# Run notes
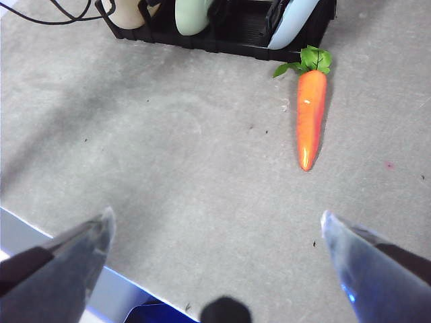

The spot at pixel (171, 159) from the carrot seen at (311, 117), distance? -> About 20.4 centimeters.
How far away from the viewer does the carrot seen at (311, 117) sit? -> About 38.8 centimeters.
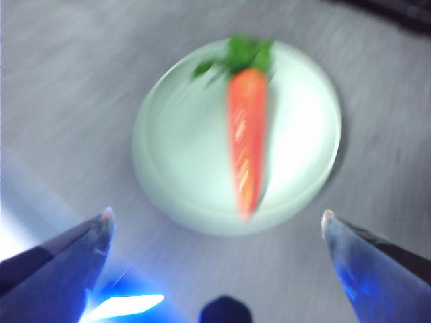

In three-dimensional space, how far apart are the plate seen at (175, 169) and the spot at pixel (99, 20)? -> About 23.7 centimeters.
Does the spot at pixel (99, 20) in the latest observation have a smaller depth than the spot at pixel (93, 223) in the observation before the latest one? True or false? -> False.
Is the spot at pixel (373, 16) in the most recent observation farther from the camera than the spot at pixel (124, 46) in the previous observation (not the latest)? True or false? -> False.
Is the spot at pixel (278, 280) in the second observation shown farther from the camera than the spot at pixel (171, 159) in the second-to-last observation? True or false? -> False.
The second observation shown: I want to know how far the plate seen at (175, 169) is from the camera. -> About 31.8 centimeters.
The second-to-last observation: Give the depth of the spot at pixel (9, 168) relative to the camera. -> About 51.9 centimeters.
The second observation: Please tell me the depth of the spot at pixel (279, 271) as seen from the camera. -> About 9.5 centimeters.
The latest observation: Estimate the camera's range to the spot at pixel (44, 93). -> About 38.3 centimeters.
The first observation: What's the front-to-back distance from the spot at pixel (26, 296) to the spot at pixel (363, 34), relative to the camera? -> About 38.8 centimeters.
